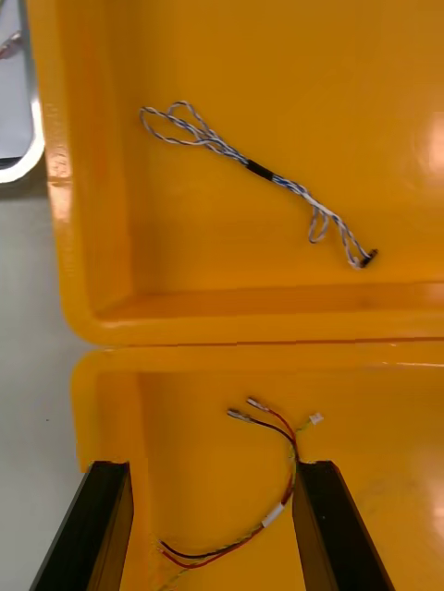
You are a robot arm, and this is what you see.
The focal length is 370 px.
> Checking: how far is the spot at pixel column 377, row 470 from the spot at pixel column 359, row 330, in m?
About 0.14 m.
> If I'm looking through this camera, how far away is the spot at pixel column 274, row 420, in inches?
It's about 11 in away.
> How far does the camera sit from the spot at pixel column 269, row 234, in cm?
25 cm or so.
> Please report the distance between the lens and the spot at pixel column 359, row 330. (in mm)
Maybe 189 mm.
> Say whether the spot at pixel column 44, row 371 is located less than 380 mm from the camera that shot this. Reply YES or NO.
YES
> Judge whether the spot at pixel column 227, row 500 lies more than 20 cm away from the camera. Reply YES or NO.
YES
